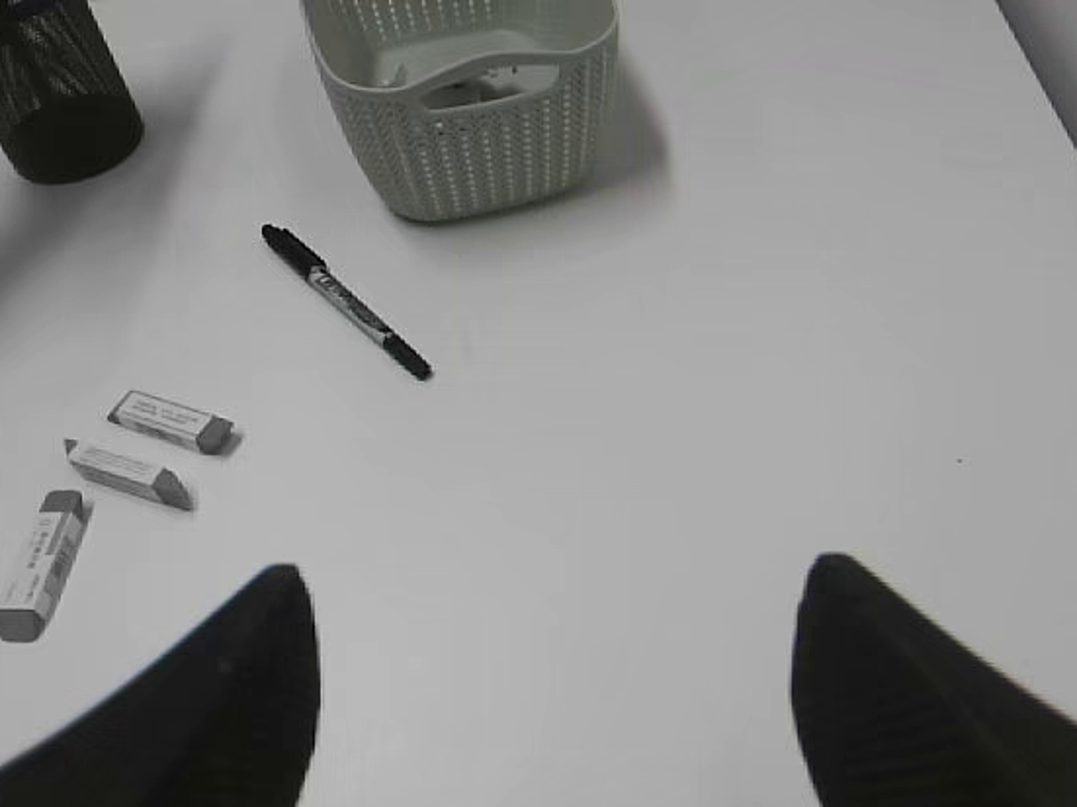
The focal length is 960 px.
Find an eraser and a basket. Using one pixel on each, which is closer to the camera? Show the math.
Eraser: pixel (42, 571), depth ≈ 38.8 cm
Basket: pixel (432, 116), depth ≈ 46.9 cm
Comparison: 38.8 < 46.9
Closer: eraser
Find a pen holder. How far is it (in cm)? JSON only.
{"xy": [38, 69], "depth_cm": 50.4}
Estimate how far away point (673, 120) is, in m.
0.560
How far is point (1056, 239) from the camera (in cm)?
48.3
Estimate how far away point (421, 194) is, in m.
0.499
